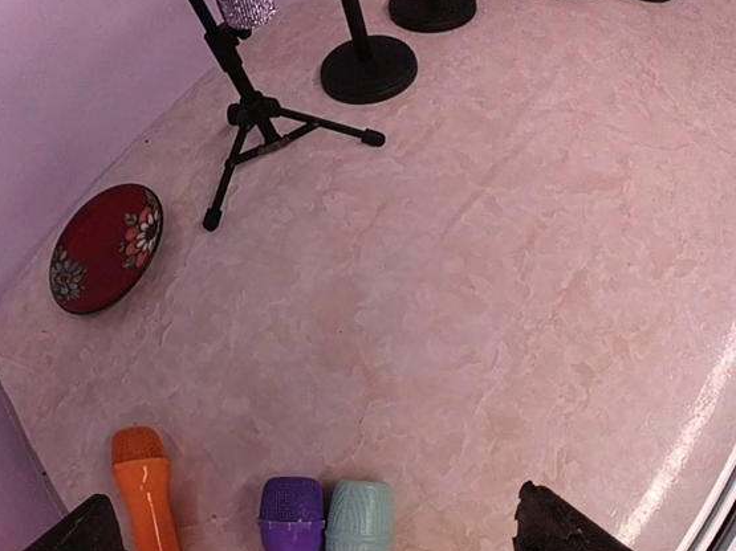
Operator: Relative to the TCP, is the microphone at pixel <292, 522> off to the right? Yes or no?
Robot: No
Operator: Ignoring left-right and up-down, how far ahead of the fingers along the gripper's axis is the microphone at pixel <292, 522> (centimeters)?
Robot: 11.9 centimeters from the fingertips.
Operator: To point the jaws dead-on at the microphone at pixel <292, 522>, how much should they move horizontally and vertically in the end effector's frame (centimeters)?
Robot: Move 1.4 centimeters to the left and 16.6 centimeters down.
